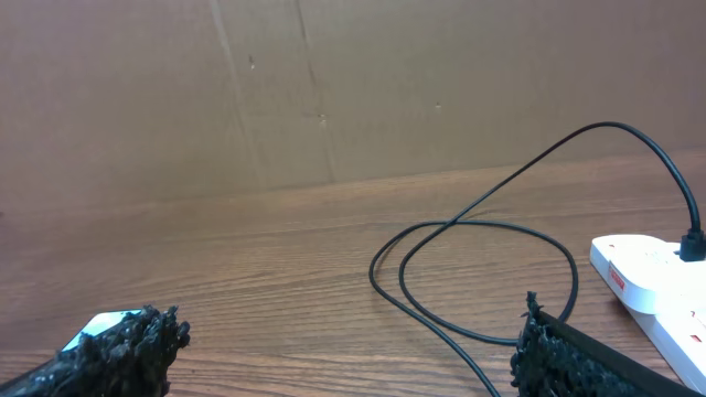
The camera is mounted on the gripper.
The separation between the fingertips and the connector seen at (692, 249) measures 29.1 cm.
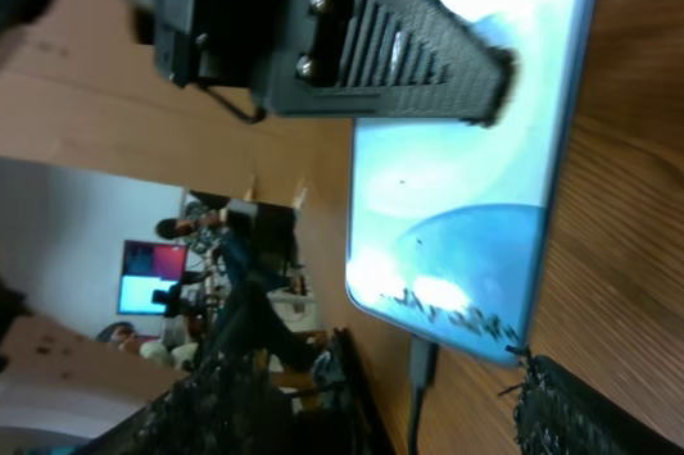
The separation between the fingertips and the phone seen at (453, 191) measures 6.6 cm.
